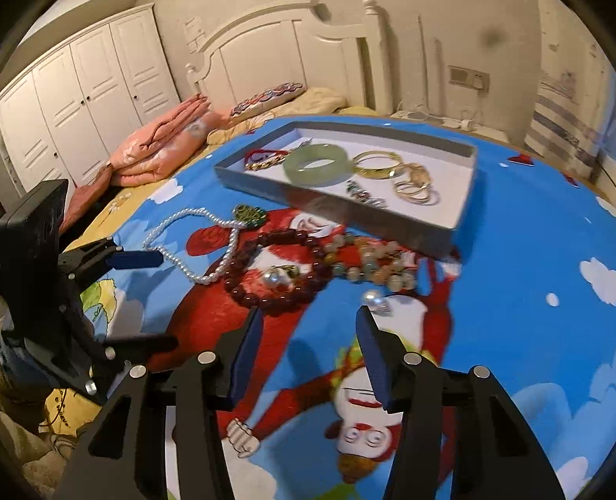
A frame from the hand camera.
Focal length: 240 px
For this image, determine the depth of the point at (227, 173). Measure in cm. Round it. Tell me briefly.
27 centimeters or so.
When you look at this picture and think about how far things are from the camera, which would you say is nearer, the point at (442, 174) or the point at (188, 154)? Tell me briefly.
I'd say the point at (442, 174).
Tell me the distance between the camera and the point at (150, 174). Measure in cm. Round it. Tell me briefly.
91 centimeters or so.
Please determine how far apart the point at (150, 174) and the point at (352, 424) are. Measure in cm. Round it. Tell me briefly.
My estimate is 121 centimeters.
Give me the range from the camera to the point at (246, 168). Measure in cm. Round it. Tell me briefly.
The camera is 32 centimeters from the point at (246, 168).
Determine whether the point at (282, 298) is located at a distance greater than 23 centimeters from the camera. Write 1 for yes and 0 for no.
0
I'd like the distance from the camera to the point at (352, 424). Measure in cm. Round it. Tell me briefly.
About 10 centimeters from the camera.
